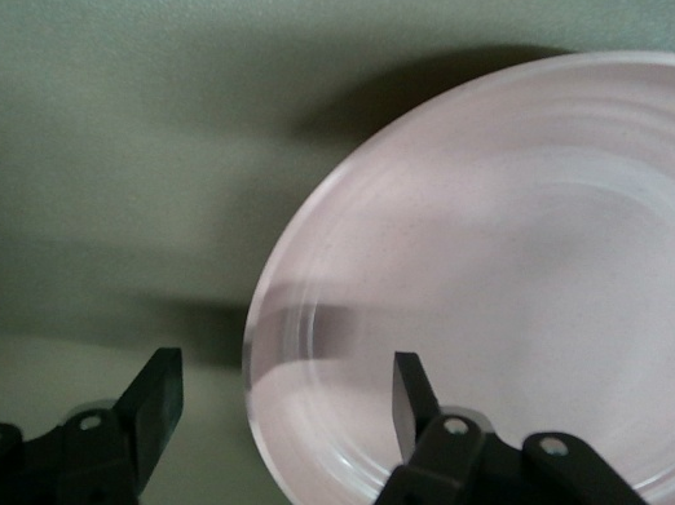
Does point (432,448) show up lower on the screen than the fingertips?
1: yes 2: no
1: yes
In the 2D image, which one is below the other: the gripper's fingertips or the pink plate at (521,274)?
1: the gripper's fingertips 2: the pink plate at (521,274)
1: the gripper's fingertips
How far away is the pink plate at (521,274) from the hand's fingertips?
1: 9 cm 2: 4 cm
1: 9 cm
